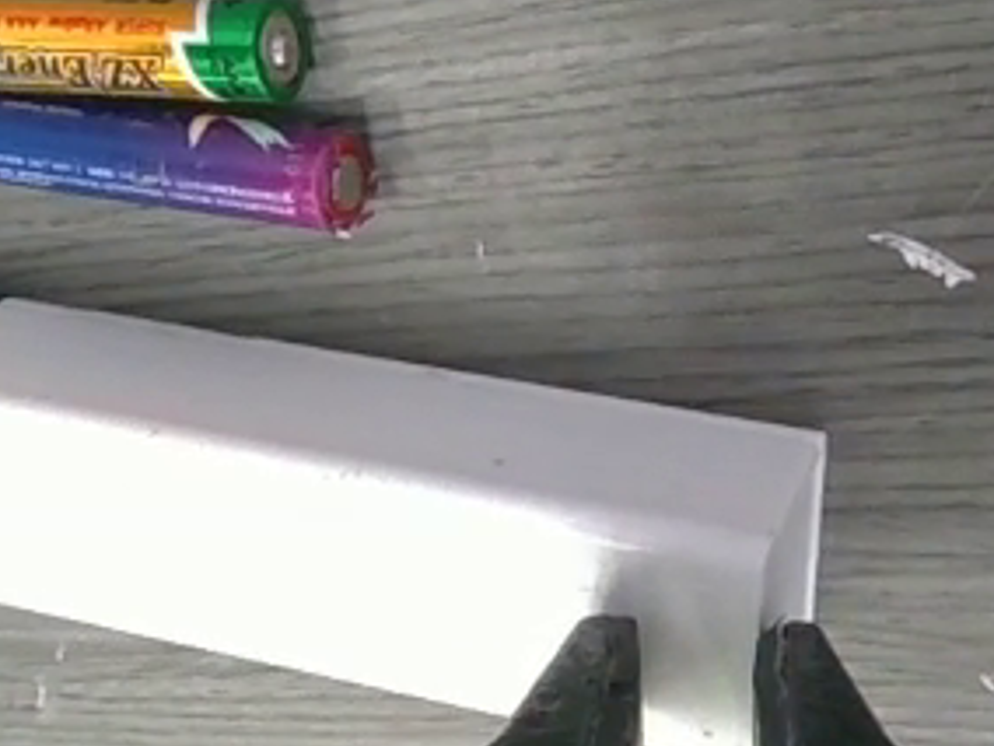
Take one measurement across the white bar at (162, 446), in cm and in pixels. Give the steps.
True size ≈ 3.2 cm
Edge pixels: (132, 633), (182, 329)
Size in pixels = √((182 - 132)² + (633 - 329)²) = 308 px
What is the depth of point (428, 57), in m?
0.143
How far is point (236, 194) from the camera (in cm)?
14.5
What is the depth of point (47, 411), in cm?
14.8
